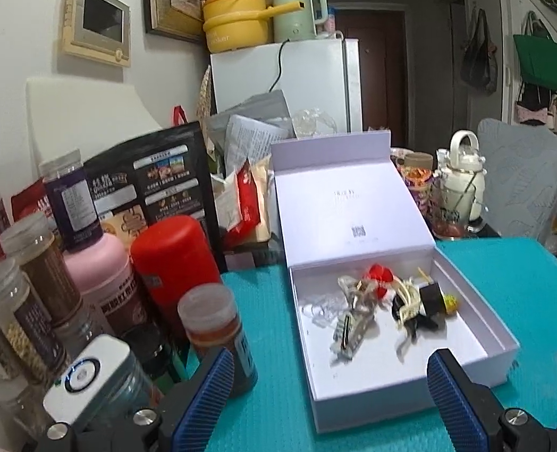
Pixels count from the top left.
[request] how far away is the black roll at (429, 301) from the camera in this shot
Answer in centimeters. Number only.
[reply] 35.2
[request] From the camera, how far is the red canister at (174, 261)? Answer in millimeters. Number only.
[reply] 372
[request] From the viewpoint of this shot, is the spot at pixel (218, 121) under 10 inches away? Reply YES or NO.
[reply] NO
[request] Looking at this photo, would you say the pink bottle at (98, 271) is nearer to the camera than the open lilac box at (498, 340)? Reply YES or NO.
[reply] NO
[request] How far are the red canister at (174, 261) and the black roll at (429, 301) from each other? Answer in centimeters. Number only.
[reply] 30.7
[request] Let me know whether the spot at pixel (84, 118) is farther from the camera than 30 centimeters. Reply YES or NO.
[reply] YES
